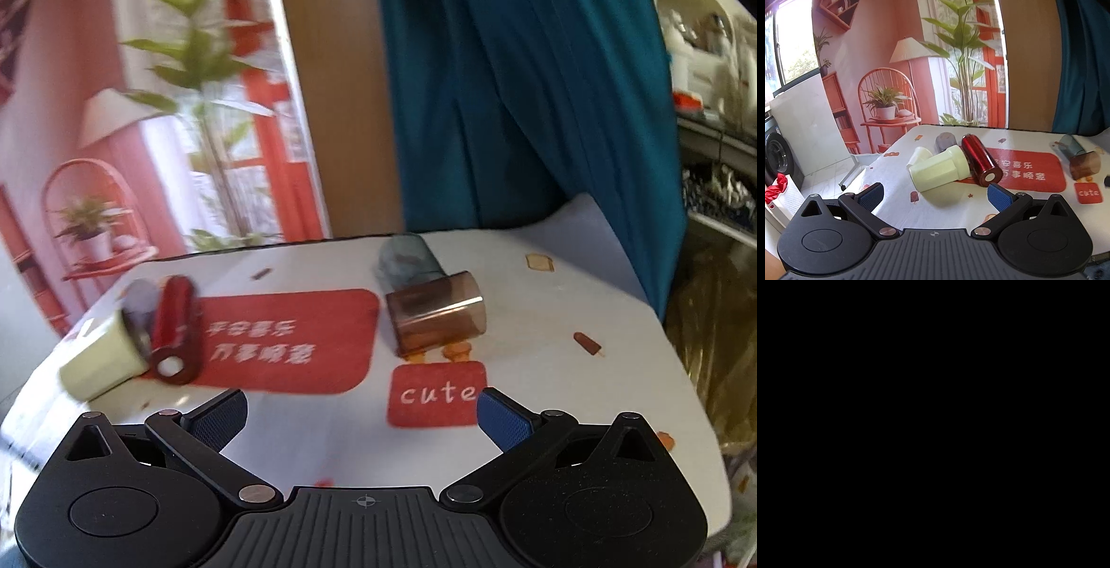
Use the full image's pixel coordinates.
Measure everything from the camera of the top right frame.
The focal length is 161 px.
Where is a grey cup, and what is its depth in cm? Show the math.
Location: (946, 140)
Endpoints: (935, 145), (954, 136)
Size in the image = √((954 - 935)² + (145 - 136)²) = 21 px
Physical size ≈ 7.1 cm
Depth = focal length · physical size / size in the image = 161 · 7.1 / 21 = 54.4 cm
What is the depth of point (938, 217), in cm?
33.6
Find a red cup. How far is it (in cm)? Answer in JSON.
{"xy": [980, 163], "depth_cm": 40.0}
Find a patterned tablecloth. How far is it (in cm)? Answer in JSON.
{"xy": [948, 207], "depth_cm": 35.7}
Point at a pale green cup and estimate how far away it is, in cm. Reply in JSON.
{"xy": [940, 171], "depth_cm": 38.3}
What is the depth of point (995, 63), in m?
0.693
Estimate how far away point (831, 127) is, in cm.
143.3
